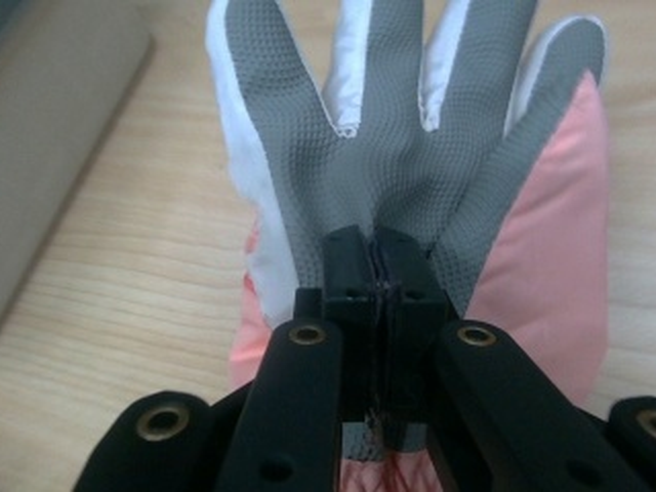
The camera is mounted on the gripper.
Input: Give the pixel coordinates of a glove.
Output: column 419, row 185
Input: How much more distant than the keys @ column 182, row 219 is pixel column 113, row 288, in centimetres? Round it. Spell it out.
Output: keys not visible
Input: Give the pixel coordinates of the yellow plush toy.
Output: not in view
